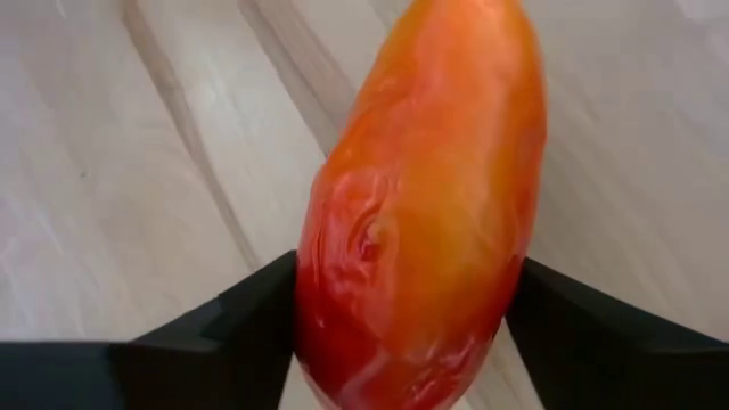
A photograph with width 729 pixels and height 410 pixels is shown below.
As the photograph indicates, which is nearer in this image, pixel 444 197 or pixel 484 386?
pixel 444 197

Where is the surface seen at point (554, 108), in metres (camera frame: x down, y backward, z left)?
(-0.038, -0.139, -0.071)

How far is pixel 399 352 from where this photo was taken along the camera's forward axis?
7.7cm

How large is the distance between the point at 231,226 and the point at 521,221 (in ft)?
0.358

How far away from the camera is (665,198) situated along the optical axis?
0.429 ft

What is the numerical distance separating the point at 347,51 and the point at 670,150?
0.127m

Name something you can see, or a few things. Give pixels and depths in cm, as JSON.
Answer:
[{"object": "red-orange mango", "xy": [422, 195], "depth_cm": 7.8}]

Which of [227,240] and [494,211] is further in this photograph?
[227,240]

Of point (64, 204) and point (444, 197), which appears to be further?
point (64, 204)

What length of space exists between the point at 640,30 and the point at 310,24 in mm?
130

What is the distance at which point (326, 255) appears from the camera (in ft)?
0.268

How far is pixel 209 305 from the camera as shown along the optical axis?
73 mm

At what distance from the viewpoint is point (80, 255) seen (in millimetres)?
153

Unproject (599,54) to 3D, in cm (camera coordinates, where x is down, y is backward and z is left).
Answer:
(-5.9, -14.0, -8.9)

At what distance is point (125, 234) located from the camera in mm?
152

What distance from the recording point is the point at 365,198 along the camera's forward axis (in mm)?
79

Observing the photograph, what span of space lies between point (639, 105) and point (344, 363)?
0.459 ft

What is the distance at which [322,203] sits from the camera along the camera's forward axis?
0.085 m
